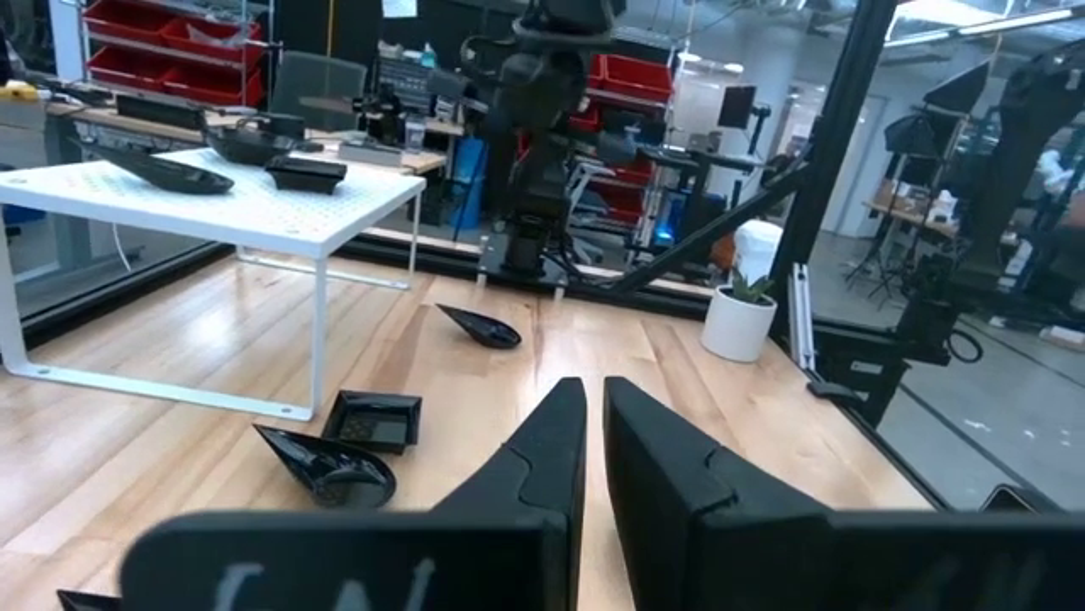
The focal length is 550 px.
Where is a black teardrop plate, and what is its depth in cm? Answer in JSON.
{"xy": [484, 328], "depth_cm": 58.7}
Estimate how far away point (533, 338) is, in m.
0.616
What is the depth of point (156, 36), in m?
2.875
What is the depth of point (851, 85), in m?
0.682
